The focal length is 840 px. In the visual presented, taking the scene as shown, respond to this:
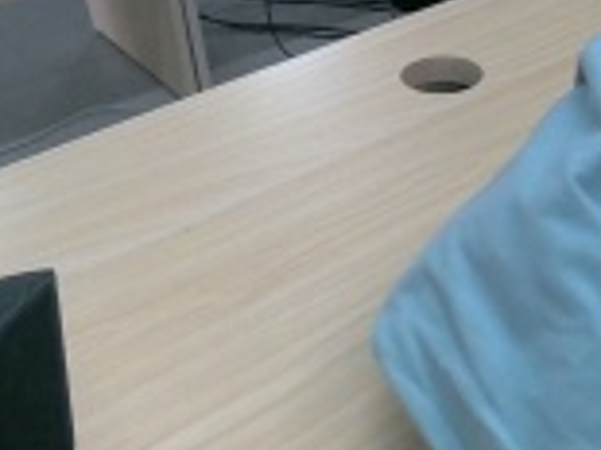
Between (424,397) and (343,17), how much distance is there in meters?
1.949

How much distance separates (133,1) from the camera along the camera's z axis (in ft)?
6.313

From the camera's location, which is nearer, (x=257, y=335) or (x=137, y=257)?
(x=257, y=335)

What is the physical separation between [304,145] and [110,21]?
5.937ft

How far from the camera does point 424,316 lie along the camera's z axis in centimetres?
25.5

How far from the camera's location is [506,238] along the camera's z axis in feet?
0.786

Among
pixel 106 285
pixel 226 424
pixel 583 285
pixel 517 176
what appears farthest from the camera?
pixel 106 285

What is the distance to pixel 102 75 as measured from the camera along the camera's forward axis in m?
2.091

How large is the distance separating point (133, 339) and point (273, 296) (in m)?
0.060

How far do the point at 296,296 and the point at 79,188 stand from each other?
0.496 feet

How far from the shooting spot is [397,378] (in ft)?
0.826

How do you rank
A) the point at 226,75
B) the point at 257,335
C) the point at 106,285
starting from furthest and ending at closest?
1. the point at 226,75
2. the point at 106,285
3. the point at 257,335

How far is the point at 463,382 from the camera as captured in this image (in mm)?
234

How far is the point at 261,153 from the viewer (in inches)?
17.96

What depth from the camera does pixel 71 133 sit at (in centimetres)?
186.6

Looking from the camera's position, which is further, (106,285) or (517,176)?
(106,285)

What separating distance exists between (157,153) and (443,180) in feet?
0.521

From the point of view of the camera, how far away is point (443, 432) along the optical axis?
238mm

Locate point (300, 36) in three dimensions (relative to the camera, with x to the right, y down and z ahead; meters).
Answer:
(0.004, -0.452, 2.037)

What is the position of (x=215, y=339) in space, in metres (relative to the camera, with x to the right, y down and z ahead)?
(-0.034, 0.046, 0.342)

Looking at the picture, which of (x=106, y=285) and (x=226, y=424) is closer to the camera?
(x=226, y=424)

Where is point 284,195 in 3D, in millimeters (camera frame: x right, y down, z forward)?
(-7, -14, 420)

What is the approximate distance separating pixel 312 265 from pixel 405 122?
0.428ft
